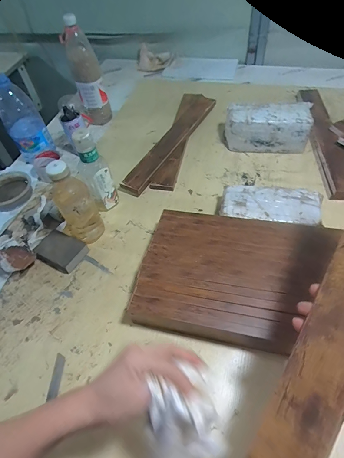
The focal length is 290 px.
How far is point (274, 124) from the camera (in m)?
0.742
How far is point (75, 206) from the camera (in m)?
0.546
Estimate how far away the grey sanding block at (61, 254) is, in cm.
62.6
